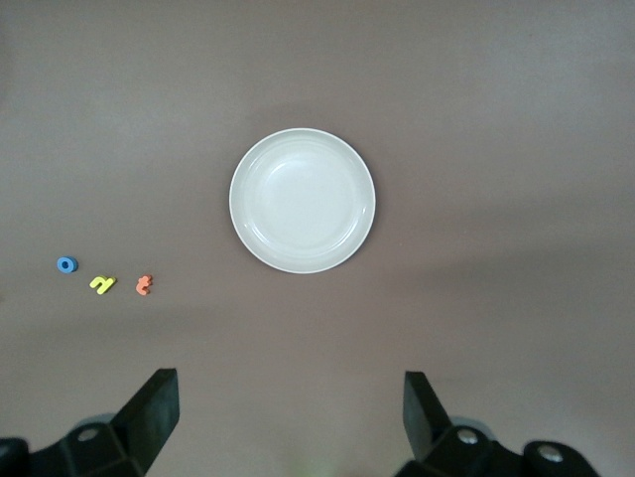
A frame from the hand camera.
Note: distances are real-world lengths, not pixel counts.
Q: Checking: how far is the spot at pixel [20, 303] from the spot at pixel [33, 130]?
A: Around 268 mm.
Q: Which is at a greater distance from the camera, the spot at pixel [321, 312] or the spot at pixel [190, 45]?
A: It's the spot at pixel [321, 312].
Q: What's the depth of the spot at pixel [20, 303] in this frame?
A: I'd say 594 mm.
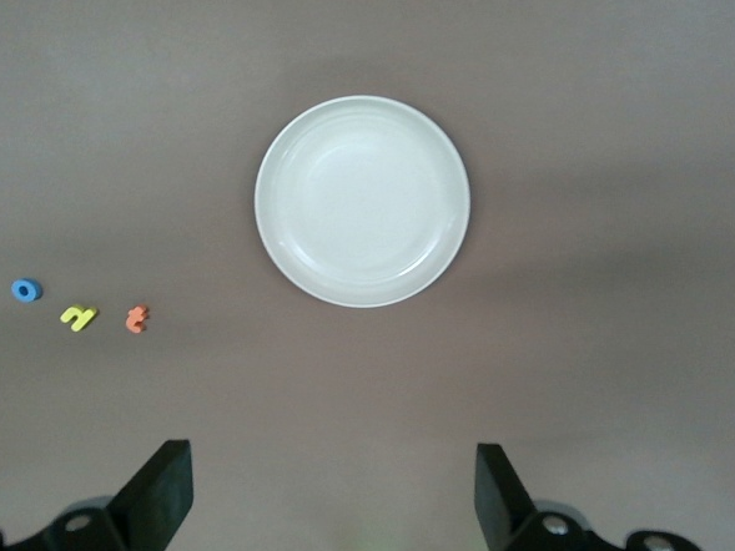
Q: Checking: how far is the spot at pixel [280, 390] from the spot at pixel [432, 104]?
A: Around 343 mm.
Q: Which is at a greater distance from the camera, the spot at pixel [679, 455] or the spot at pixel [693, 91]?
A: It's the spot at pixel [679, 455].
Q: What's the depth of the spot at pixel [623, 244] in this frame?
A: I'd say 472 mm.
